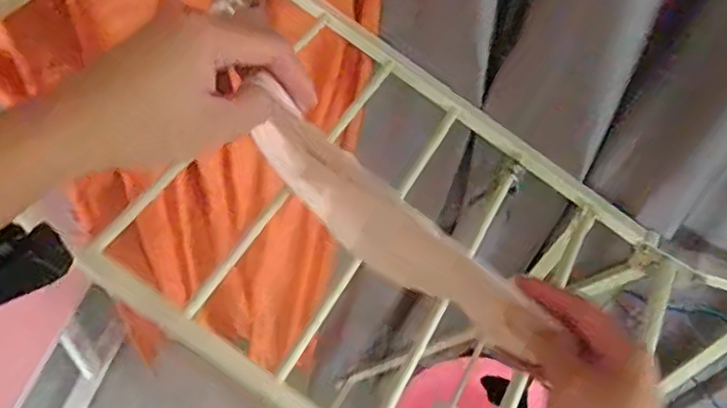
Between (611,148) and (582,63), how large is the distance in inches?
5.01

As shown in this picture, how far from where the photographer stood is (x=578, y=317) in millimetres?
404

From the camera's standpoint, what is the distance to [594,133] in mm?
732

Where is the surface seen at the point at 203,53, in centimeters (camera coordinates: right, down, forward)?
(-8.6, -8.1, 33.7)

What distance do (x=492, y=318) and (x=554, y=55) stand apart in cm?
34.5

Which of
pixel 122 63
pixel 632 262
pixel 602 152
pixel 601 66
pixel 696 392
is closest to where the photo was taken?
pixel 122 63

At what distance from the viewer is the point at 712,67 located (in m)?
0.62

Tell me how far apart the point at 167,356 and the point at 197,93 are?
4.492 feet

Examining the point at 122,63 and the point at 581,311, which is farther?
the point at 581,311

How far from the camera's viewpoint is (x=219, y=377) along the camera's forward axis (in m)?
1.54

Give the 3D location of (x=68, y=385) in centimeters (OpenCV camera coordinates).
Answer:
(-72.0, 44.4, 152.7)

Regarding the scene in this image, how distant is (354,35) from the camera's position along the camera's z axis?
2.662 feet

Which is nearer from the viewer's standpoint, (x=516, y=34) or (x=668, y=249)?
(x=516, y=34)

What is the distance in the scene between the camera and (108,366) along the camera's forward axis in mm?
1551

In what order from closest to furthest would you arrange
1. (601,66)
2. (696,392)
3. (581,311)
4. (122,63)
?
(122,63) < (581,311) < (601,66) < (696,392)

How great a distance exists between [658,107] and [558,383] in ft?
1.27

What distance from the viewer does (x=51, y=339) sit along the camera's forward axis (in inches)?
41.58

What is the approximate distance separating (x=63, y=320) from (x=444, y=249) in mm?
831

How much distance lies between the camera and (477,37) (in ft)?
2.39

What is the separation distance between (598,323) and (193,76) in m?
0.29

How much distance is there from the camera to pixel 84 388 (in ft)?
4.97

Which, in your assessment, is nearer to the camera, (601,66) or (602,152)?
(601,66)

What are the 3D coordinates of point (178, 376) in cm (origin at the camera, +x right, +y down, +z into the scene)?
(-45.8, 42.7, 155.0)
